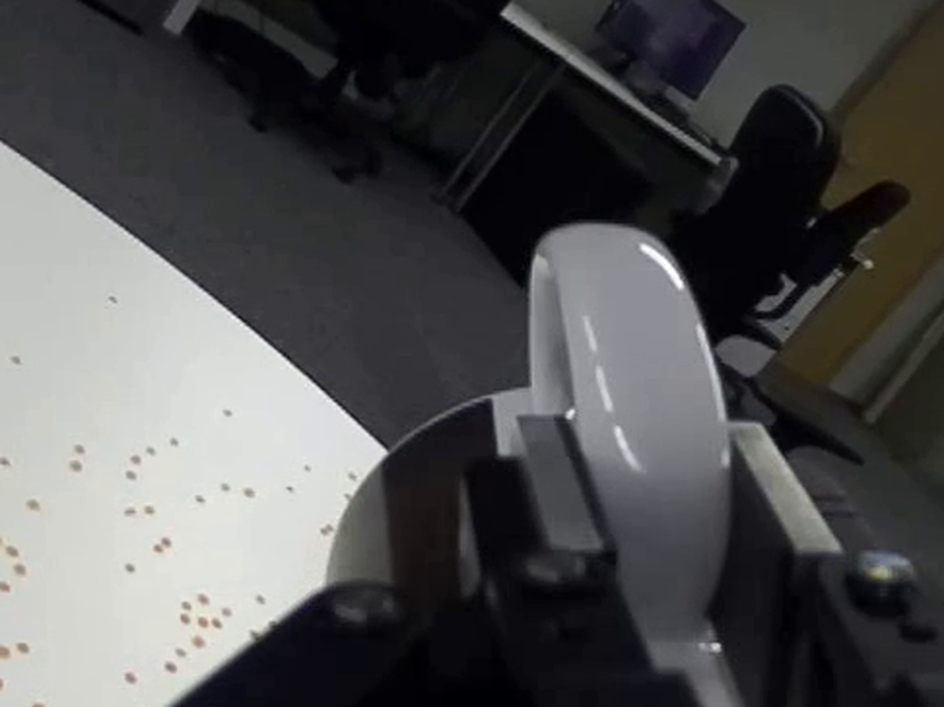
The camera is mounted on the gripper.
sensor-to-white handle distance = 155 mm
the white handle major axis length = 53 mm
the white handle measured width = 18 mm
